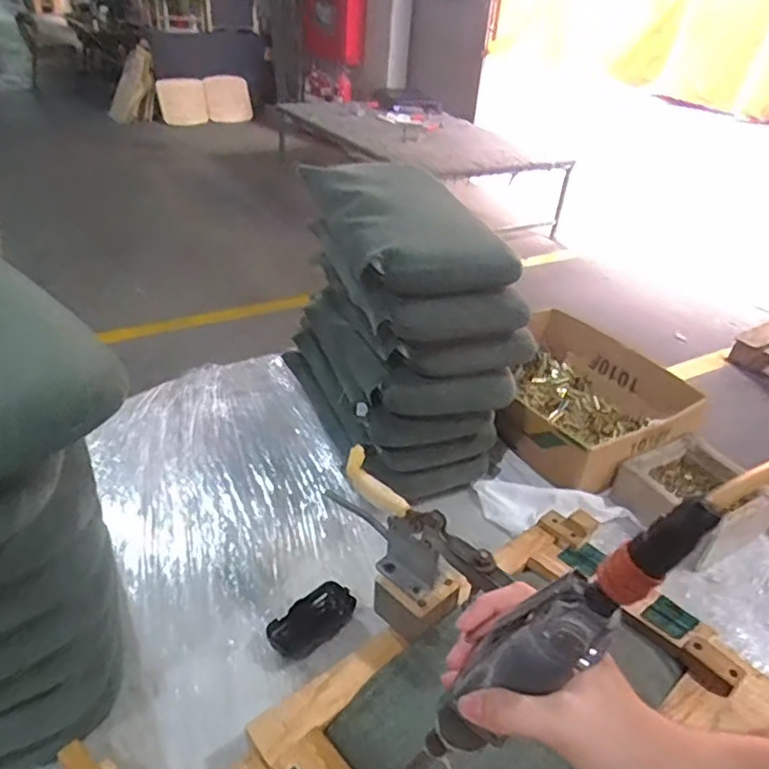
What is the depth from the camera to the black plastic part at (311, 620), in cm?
74.5
